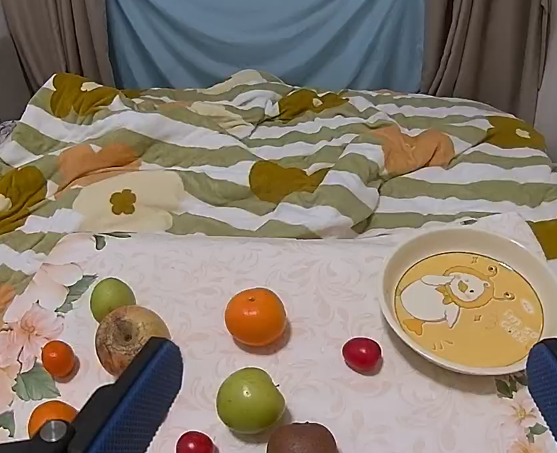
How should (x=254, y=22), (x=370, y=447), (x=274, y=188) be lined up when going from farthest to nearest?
(x=254, y=22), (x=274, y=188), (x=370, y=447)

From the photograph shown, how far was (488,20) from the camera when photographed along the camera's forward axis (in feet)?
3.952

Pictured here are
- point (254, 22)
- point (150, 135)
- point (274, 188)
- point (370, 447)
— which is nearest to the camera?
point (370, 447)

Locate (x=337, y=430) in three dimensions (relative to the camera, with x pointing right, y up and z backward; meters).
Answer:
(0.044, -0.170, -0.309)

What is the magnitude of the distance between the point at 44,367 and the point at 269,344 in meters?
0.242

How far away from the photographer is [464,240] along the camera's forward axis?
0.441m

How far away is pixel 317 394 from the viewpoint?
0.340 m

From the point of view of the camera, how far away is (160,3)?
1464mm

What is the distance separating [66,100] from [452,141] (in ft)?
3.790

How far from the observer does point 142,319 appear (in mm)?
351

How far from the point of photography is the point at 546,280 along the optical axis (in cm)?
37.0

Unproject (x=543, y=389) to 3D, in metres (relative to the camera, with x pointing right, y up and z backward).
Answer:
(0.068, -0.044, -0.085)

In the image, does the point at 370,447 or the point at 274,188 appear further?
the point at 274,188

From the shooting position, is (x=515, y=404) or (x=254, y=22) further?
(x=254, y=22)

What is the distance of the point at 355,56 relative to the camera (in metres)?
1.525

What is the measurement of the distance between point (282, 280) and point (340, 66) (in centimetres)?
133.4

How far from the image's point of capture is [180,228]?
2.776 ft

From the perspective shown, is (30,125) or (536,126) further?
(536,126)

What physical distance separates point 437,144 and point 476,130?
0.166 meters

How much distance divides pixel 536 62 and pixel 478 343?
4.178 ft

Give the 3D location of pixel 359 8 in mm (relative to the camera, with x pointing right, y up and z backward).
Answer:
(281, 844, -1403)

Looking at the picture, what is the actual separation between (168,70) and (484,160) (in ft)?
4.377

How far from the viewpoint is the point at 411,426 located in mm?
301
